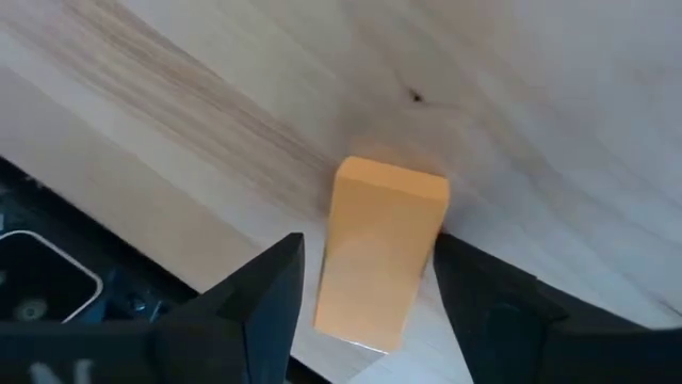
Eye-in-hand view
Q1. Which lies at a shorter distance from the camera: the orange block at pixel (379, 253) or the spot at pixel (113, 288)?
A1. orange block at pixel (379, 253)

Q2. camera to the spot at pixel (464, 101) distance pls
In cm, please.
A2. 8.3

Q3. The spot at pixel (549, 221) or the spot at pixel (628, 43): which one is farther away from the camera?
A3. spot at pixel (549, 221)

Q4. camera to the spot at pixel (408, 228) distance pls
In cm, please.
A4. 9.4

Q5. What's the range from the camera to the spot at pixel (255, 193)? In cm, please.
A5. 11.1

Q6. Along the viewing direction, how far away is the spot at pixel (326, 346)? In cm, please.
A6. 13.7

